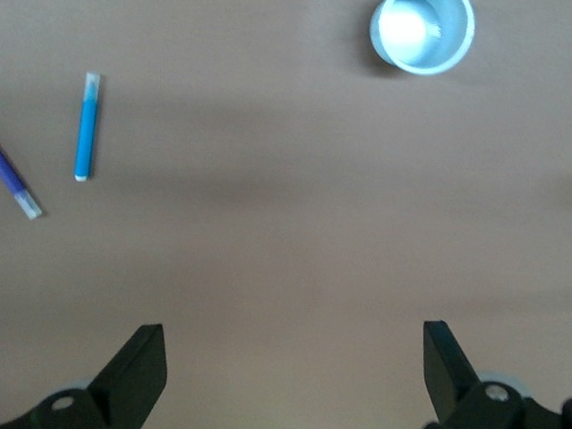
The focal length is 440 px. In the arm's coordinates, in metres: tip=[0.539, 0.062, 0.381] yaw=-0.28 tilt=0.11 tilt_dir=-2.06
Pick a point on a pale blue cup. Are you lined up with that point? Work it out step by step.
Pale blue cup: pixel (423, 23)
Going straight down, the gripper lands at: (318, 149)
Gap right in the picture ≈ 0.123 m
Gap up in the picture ≈ 0.146 m
Picture right, in the arm's axes = (cos(yaw), sin(yaw)) = (cos(-0.28), sin(-0.28)) = (0.961, -0.276)
Picture up, in the arm's axes = (-sin(yaw), cos(yaw)) = (0.276, 0.961)
Move = gap right · picture right + gap up · picture up = 0.123 · (0.961, -0.276) + 0.146 · (0.276, 0.961) = (0.158, 0.106) m
Target = tip + move = (0.539, 0.062) + (0.158, 0.106) = (0.697, 0.168) m
Length of the move = √(0.158² + 0.106²) = 0.190 m
Lined up (within 0.02 m)? 0.190 ≥ 0.02, so no
